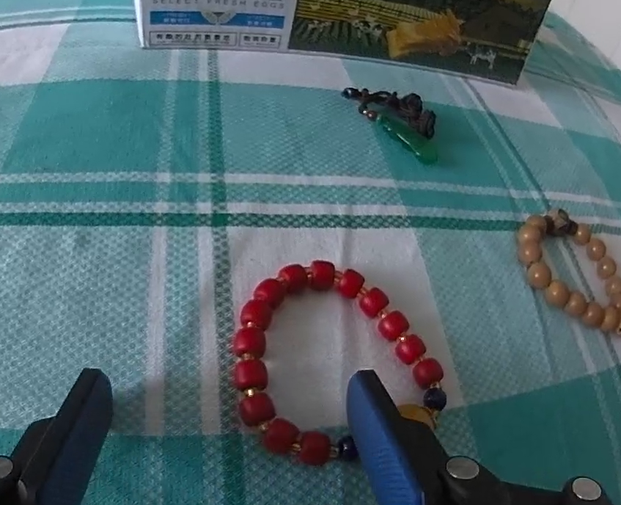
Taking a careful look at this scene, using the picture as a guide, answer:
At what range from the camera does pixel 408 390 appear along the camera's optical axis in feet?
0.458

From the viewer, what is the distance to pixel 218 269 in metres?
0.149

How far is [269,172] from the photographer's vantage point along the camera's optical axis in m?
0.185

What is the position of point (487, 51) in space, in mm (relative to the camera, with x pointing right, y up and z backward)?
(129, 138, -279)

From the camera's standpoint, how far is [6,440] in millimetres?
95

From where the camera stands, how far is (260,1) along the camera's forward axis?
22.2 centimetres

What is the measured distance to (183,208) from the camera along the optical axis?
162 mm

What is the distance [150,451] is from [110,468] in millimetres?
12

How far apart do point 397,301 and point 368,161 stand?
7.4 cm

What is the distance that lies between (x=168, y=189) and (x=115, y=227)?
27mm

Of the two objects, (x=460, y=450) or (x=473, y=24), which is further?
(x=473, y=24)

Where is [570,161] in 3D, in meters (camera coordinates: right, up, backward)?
(0.179, 0.061, -0.266)

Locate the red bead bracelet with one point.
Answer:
(304, 356)

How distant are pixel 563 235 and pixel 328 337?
15.0 centimetres

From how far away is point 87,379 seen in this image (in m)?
0.097

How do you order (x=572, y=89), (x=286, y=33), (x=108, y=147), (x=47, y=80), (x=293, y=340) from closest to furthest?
1. (x=293, y=340)
2. (x=108, y=147)
3. (x=47, y=80)
4. (x=286, y=33)
5. (x=572, y=89)

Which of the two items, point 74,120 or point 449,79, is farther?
point 449,79

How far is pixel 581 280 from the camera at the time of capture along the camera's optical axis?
0.197m
